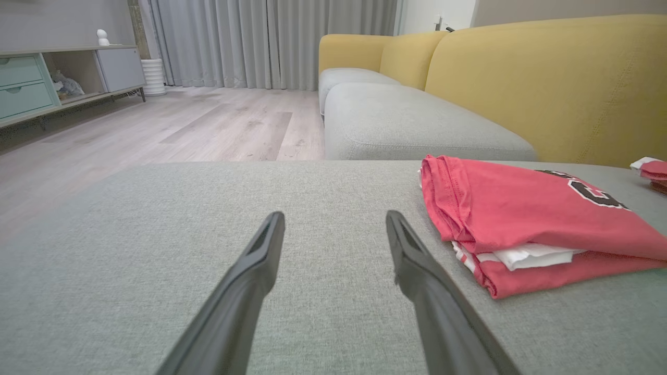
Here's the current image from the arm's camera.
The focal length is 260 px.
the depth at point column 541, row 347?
0.158 m.
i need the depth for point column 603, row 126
0.578 m.
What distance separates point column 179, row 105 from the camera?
2.370 m.
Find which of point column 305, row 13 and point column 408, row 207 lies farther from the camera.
Point column 305, row 13.
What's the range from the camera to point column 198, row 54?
3.202 m.
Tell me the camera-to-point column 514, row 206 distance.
0.232 m.
